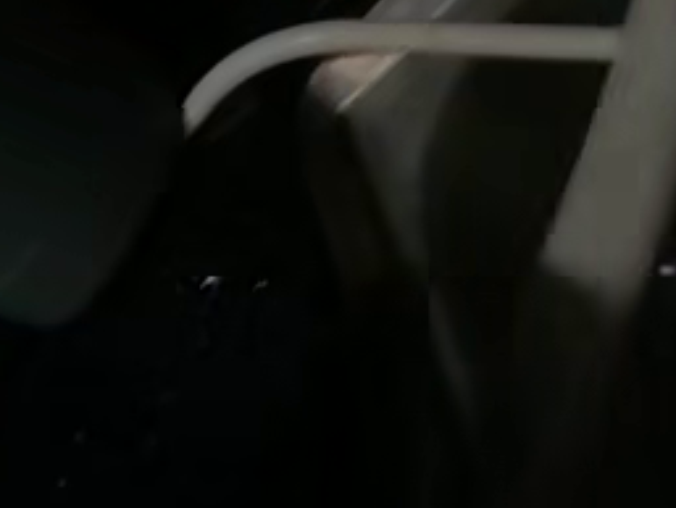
Depth estimate for the spot at (143, 443), please.
Answer: It's roughly 31.3cm from the lens.
Is the spot at (451, 122) in excess of 60cm from the lens?
Answer: no
Give me the range from the camera to the spot at (111, 209).
Answer: Depth: 35.2cm.
The spot at (72, 264) — depth?
Answer: About 35.3cm from the camera.
